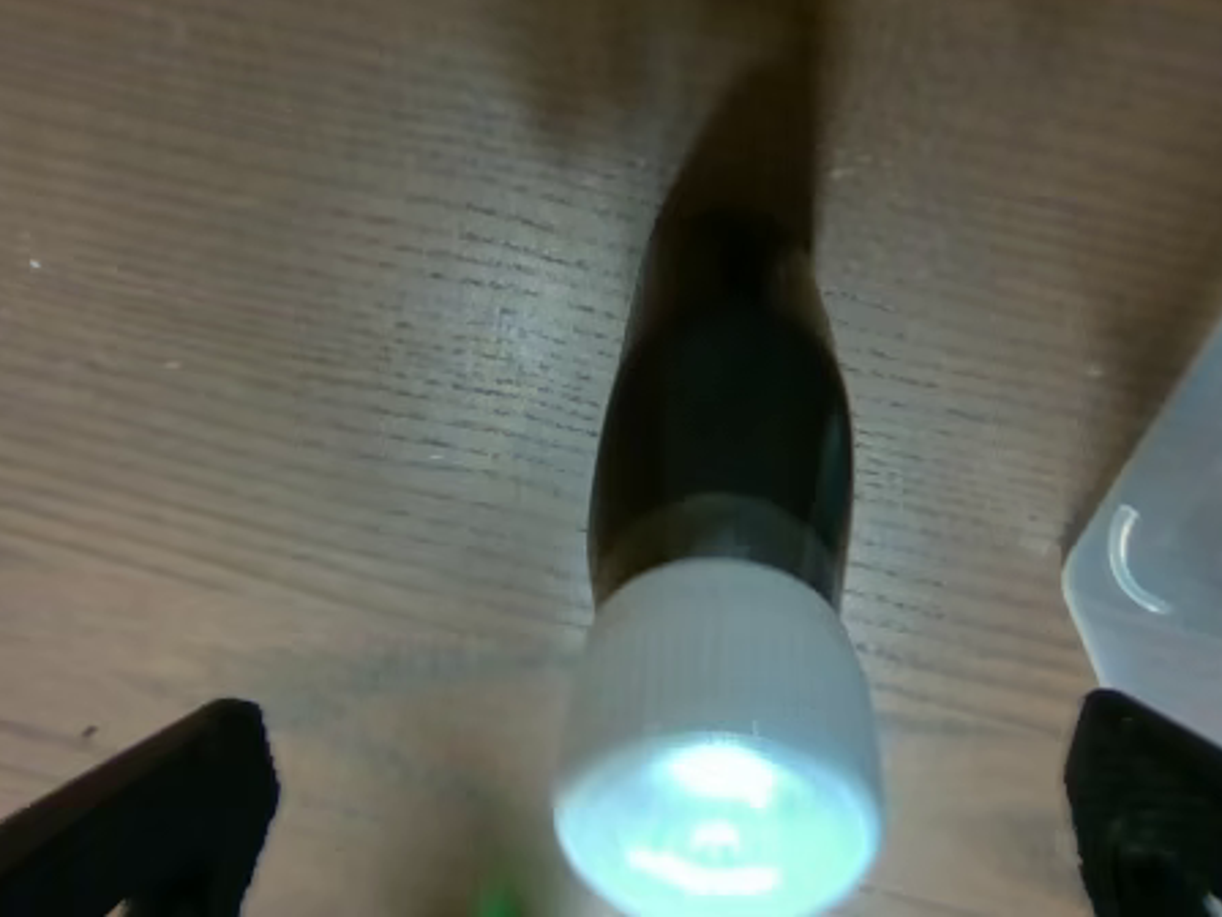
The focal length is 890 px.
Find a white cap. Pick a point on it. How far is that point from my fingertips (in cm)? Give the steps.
Where the fingertips would meet: pixel (638, 740), depth ≈ 9.5 cm
White cap: pixel (716, 776), depth ≈ 7.2 cm
Forward = object depth - fingertip depth = 7.2 - 9.5 = -2.3 cm
Right of the fingertips ≈ 0.7 cm
Down from the fingertips ≈ -0.5 cm
Straight-line distance = √(forward² + right² + down²) = √((-2.3)² + 0.7² + (-0.5)²) = 2.5 cm
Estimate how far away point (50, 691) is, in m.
0.239
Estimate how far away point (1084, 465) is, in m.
0.184
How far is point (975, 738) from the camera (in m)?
0.225
